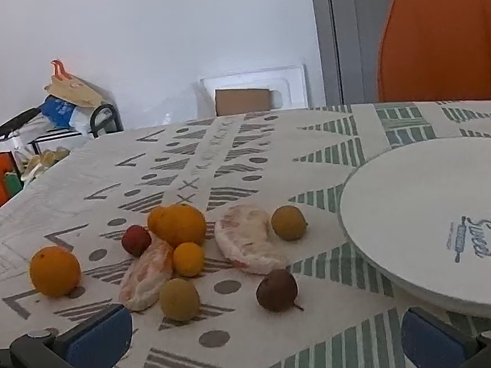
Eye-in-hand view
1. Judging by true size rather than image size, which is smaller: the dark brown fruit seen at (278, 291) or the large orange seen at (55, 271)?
The dark brown fruit
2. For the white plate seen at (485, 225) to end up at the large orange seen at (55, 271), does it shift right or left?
Left
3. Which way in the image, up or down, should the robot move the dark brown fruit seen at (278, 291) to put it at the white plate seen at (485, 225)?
Up
